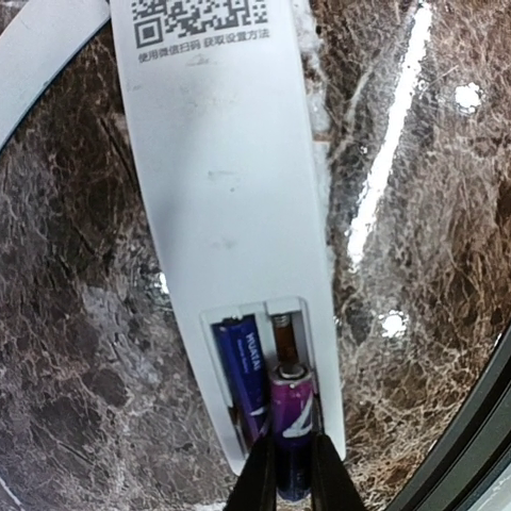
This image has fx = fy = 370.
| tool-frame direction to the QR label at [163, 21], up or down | up |
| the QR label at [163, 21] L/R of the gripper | left |
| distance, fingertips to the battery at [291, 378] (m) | 0.03 |
